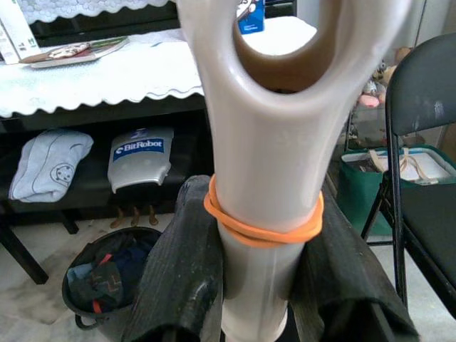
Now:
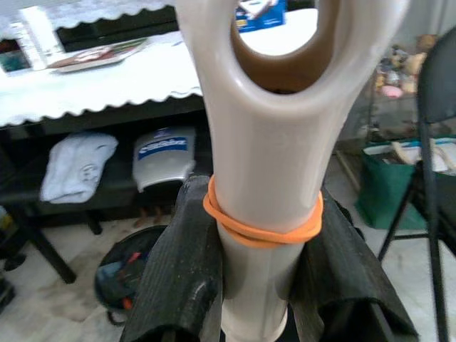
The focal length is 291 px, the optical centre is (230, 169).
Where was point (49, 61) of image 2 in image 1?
[23, 55]
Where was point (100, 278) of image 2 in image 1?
[69, 279]
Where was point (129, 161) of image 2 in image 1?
[105, 161]
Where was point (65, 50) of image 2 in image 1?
[42, 45]
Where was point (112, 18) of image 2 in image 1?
[92, 14]
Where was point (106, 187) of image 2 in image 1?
[79, 187]
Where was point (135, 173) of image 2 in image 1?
[110, 174]
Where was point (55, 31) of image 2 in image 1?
[31, 25]
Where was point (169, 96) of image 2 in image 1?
[146, 97]
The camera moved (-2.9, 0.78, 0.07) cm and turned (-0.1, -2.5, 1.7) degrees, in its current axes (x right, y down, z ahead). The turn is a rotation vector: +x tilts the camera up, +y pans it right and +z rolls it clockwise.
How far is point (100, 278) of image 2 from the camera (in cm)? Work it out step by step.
In image 1: (69, 279)
Lens distortion: small
With the camera's turn undone = (69, 279) rotated by (0.1, 2.5, -1.7) degrees = (89, 280)
Disparity in x = 89 - 100 = -11 px
Pixels from centre = 89 - 230 = -141 px
Depth = (focal length × move right - pixels from centre × move ahead) / disparity = (291 × (-2.9) - (-141) × 0.07) / (-11) = (-843.9 - (-9.87)) / (-11) = -834.03 / (-11) = 75.8 cm
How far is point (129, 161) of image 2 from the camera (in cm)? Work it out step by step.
In image 1: (105, 161)
Lens distortion: small
With the camera's turn undone = (105, 161) rotated by (0.1, 2.5, -1.7) degrees = (120, 164)
Disparity in x = 120 - 129 = -9 px, too small to triangulate
Depth ≈ 83.3 cm
